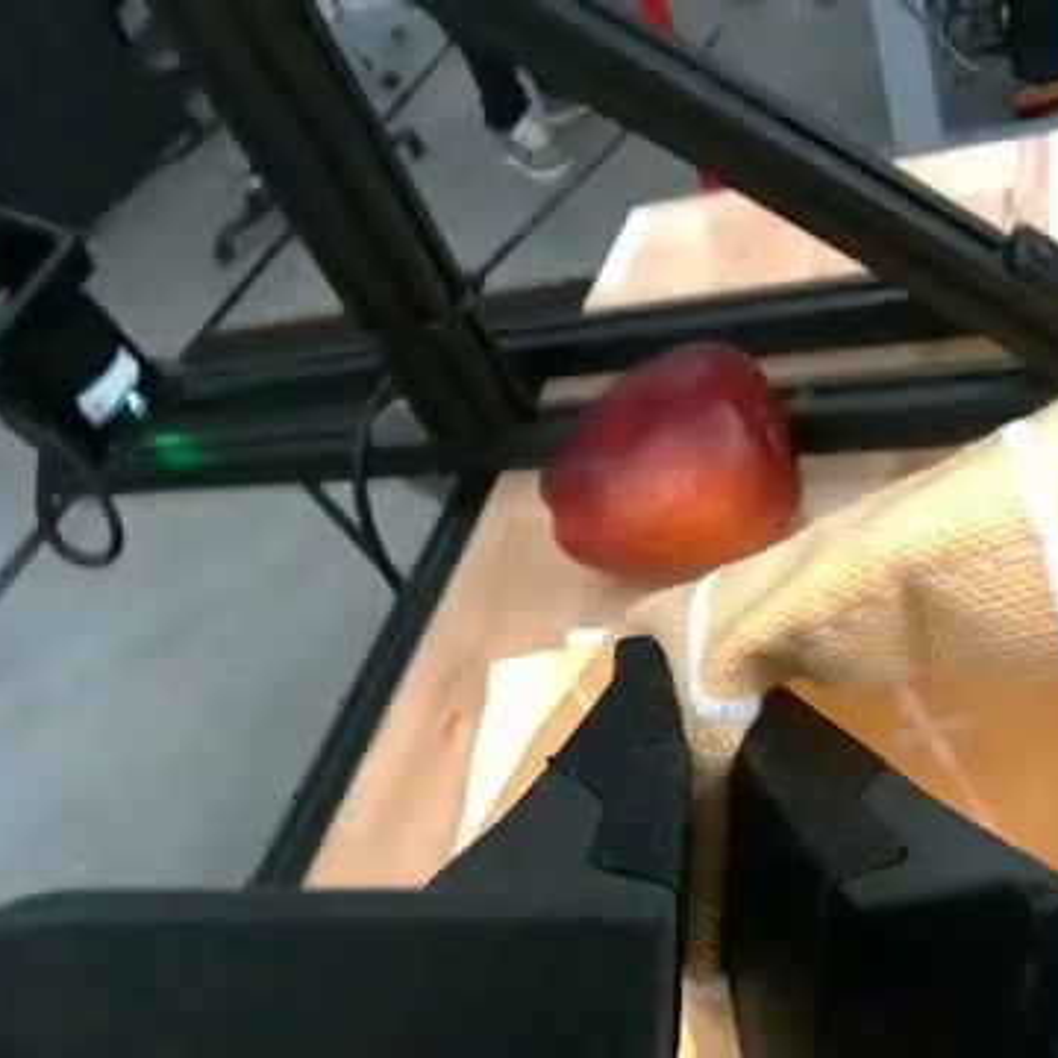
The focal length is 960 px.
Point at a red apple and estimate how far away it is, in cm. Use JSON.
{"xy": [674, 456], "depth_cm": 27.0}
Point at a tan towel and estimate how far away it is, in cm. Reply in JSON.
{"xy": [721, 624], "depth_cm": 9.7}
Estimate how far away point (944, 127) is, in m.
1.787
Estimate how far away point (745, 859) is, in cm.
7.8
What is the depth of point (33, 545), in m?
2.000
